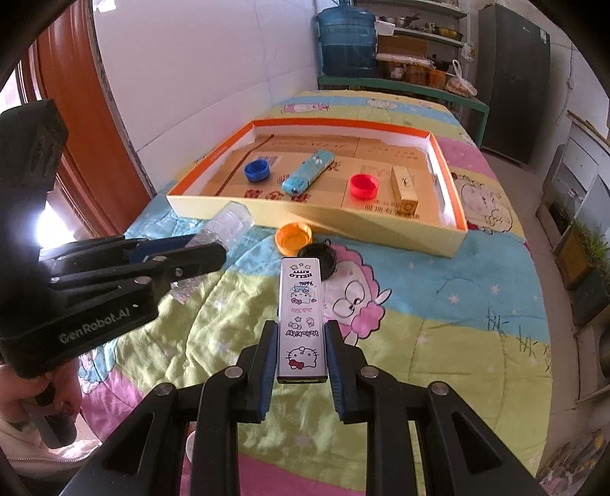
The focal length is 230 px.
Input: Check this for me: is the white Hello Kitty box seen at (302, 324) narrower than 1.8 inches?
1. No
2. Yes
Output: 2. Yes
Input: Does moving the white Hello Kitty box seen at (302, 324) to where the black cap seen at (328, 262) is mean moving it farther from the camera or closer to the camera?
1. closer
2. farther
Output: 2. farther
Input: Moving the white Hello Kitty box seen at (302, 324) toward the orange cap seen at (294, 239): up or down, as seen in the picture?
1. up
2. down
Output: 1. up
Input: With the white Hello Kitty box seen at (302, 324) as the destination, does the orange cap seen at (294, 239) travel closer to the camera or farther from the camera?
1. closer
2. farther
Output: 1. closer
